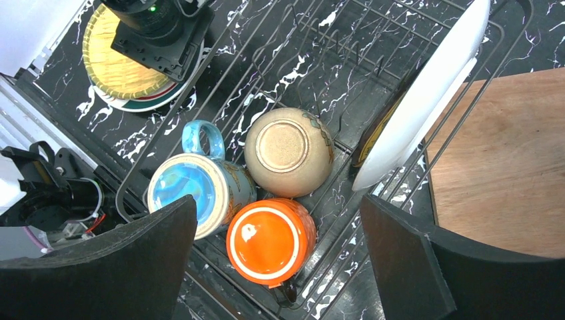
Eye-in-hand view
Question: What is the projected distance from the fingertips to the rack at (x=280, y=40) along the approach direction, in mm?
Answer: I'd say 328 mm.

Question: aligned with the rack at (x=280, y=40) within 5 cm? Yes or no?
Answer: No.

